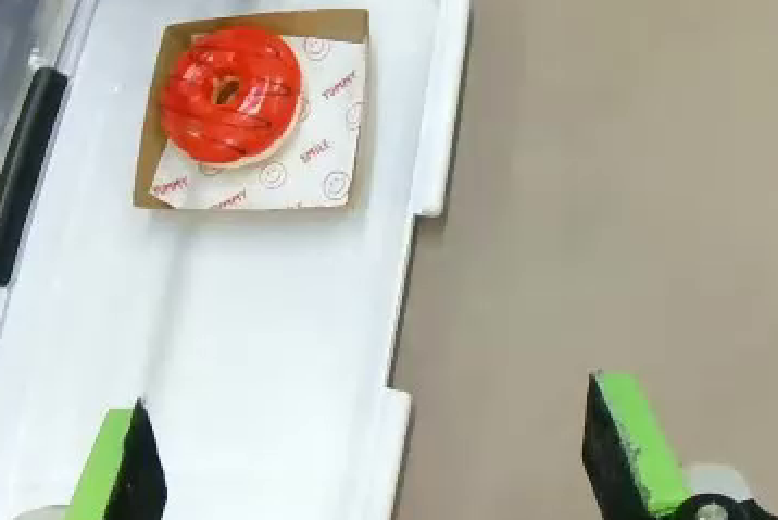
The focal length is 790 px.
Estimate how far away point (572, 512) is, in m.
0.385
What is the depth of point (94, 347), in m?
0.477
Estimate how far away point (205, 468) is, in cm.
43.2
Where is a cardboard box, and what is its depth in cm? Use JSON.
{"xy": [335, 25], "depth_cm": 48.8}
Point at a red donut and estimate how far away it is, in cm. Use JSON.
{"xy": [229, 101], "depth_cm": 48.4}
